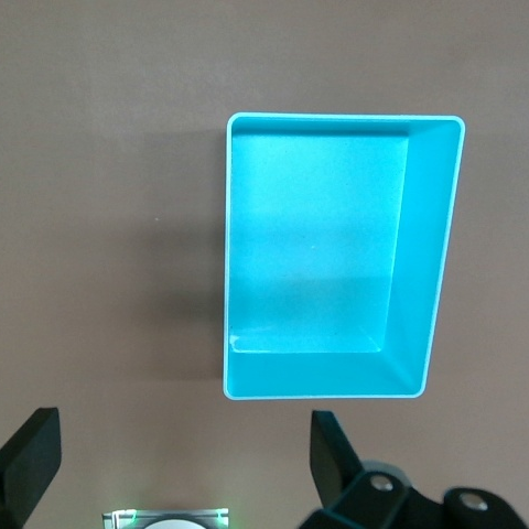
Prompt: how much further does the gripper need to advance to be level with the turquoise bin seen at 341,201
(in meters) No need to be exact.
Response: 0.39 m.

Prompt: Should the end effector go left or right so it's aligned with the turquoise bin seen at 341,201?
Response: Right.

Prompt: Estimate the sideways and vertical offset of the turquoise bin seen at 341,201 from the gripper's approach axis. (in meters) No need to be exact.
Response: 0.17 m to the right, then 0.10 m up.

